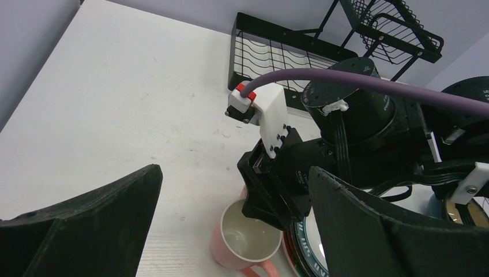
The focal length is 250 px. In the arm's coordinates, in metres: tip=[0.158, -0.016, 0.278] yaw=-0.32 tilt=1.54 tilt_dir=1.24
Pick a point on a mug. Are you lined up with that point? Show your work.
Mug: at (247, 239)
Spot straight below the gripper: (179, 263)
Gap right in the picture ≈ 0.090 m
Gap up in the picture ≈ 0.032 m
Picture right, in the arm's axes = (cos(yaw), sin(yaw)) = (cos(-0.32), sin(-0.32)) = (0.949, -0.315)
Picture up, in the arm's axes = (-sin(yaw), cos(yaw)) = (0.315, 0.949)
Move = gap right × picture right + gap up × picture up = 0.090 × (0.949, -0.315) + 0.032 × (0.315, 0.949) = (0.095, 0.002) m
Goal = tip + move = (0.158, -0.016) + (0.095, 0.002) = (0.253, -0.014) m
Distance to move = √(0.095² + 0.002²) = 0.095 m
Lined up (within 0.02 m)? 0.095 ≥ 0.02, so no
